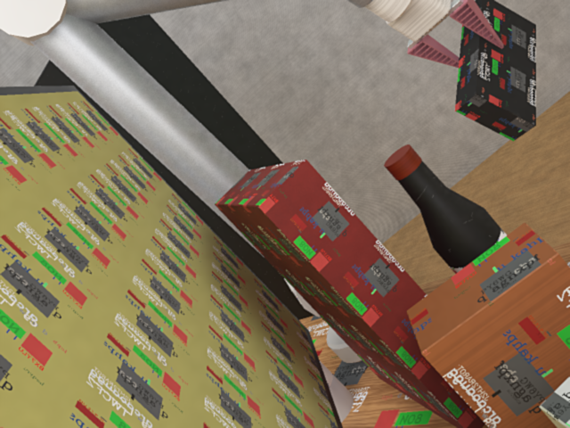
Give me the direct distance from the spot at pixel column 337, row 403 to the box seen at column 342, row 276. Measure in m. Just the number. 0.28
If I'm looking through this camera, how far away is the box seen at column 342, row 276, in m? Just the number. 0.54
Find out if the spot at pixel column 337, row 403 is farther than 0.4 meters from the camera Yep.
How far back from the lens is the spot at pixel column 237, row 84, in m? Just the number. 2.81
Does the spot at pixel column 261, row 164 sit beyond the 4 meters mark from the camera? Nope.
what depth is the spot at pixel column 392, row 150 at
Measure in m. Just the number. 2.90
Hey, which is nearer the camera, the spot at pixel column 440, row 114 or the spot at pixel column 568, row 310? spot at pixel column 568, row 310
